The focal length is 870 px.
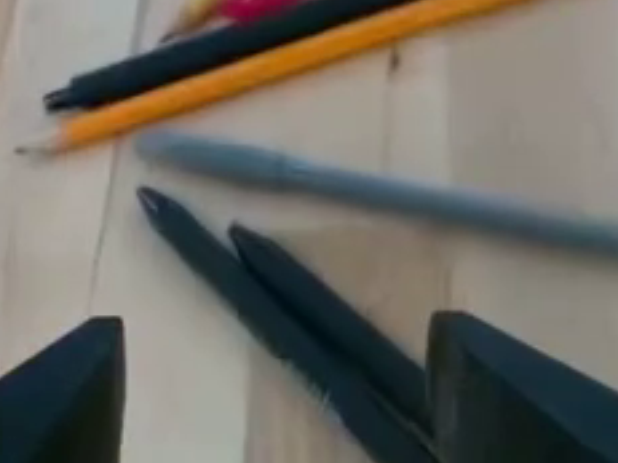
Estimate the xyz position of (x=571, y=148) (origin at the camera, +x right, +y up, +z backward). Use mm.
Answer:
(62, 20, -217)

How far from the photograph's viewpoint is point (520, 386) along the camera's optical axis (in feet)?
0.282

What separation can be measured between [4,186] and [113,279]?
0.161 feet

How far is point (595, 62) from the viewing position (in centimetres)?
22.6

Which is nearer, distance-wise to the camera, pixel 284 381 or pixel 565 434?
pixel 565 434

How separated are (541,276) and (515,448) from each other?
0.123 m

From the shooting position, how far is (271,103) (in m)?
0.238

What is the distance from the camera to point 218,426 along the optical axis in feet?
0.656

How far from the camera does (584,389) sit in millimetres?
86

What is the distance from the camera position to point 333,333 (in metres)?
0.200

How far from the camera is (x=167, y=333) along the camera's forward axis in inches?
8.36

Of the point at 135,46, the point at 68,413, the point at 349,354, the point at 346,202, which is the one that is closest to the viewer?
the point at 68,413

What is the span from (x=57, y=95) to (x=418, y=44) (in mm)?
103

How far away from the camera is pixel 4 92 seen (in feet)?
0.844

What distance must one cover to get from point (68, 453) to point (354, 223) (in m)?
0.146

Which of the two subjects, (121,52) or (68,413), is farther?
(121,52)

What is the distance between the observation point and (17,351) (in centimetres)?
21.7

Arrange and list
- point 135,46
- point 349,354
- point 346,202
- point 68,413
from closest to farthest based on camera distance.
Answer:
1. point 68,413
2. point 349,354
3. point 346,202
4. point 135,46

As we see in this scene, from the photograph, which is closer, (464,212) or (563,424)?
(563,424)

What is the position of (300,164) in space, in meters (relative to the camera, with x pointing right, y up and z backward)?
(-0.003, 0.017, -0.223)

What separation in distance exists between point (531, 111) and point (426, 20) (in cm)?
3.8

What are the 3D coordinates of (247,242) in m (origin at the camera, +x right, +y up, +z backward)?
(-0.016, -0.003, -0.214)
